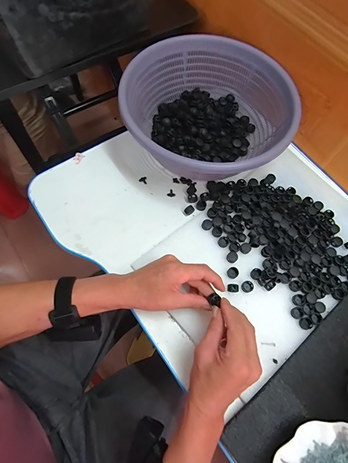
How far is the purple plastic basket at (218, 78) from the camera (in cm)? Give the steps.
Endpoints: (118, 105), (301, 105)
Physical size ~ 33.0 cm
Size in pixels = 301 - 118 = 183 px
Focal length ~ 280 px
Distance from the camera = focal length * physical size / size in pixels = 280 * 33.0 / 183 = 50.5 cm
